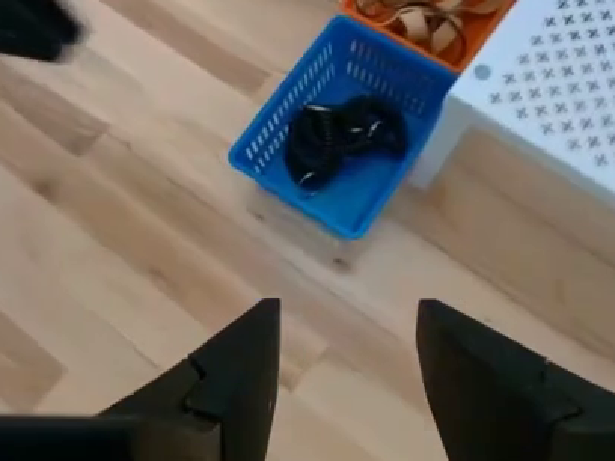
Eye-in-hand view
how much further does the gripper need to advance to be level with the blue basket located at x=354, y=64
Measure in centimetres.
34.1cm.

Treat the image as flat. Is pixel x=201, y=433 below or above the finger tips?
Pixel x=201, y=433 appears below the finger tips in the image.

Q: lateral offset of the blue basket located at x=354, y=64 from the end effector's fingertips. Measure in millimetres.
It comes to 31mm right.

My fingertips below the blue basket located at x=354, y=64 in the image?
Yes.

